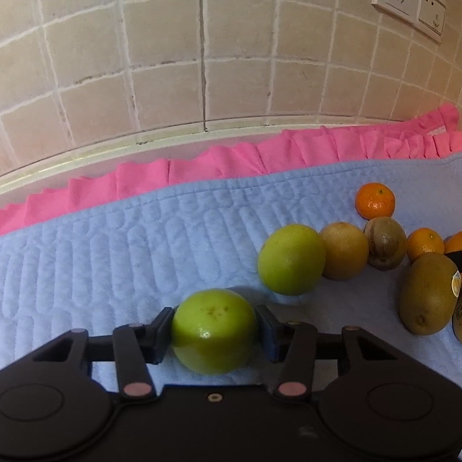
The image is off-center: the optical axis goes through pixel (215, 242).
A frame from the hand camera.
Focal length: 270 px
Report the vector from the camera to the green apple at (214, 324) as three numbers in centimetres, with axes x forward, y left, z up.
[11.9, 0.0, -3.5]
